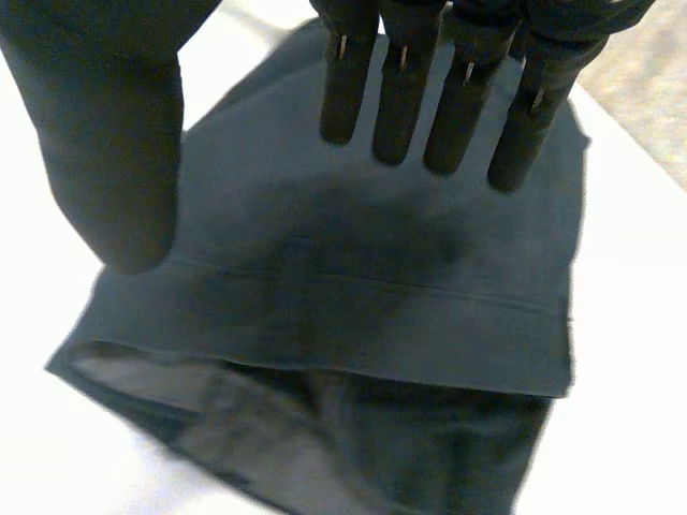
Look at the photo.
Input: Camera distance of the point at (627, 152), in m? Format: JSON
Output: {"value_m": 0.545}
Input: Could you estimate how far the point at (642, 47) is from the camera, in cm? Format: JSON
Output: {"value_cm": 60.3}
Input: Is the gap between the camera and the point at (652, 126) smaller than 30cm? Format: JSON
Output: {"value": false}
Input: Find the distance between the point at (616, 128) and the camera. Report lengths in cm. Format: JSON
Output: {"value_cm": 64.8}
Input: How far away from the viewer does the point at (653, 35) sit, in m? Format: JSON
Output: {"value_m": 0.592}
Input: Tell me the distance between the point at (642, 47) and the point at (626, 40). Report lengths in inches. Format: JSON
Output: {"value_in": 1.0}
